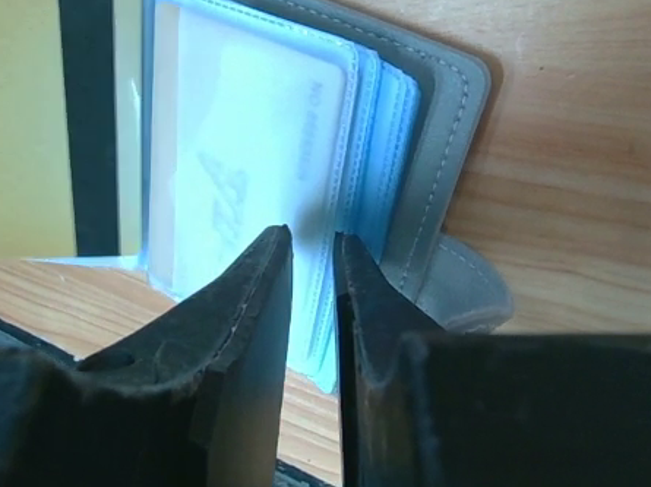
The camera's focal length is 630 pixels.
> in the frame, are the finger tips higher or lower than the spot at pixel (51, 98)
lower
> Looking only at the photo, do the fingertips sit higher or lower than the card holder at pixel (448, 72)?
lower
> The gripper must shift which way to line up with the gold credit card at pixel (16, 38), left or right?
left
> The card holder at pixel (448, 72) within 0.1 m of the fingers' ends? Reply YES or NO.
YES
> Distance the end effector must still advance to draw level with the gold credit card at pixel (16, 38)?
4.0 cm
